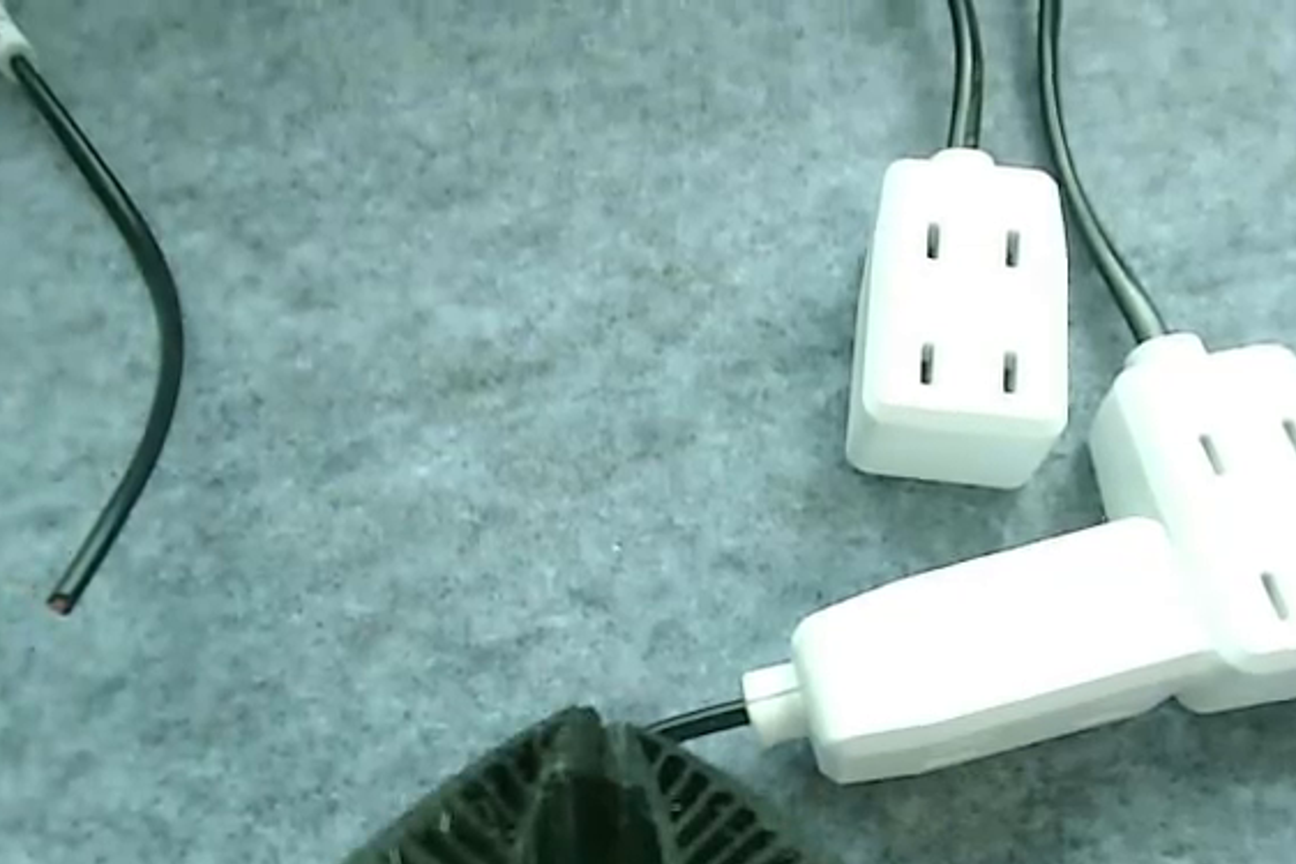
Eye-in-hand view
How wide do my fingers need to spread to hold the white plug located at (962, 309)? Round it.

Probably around 3 centimeters.

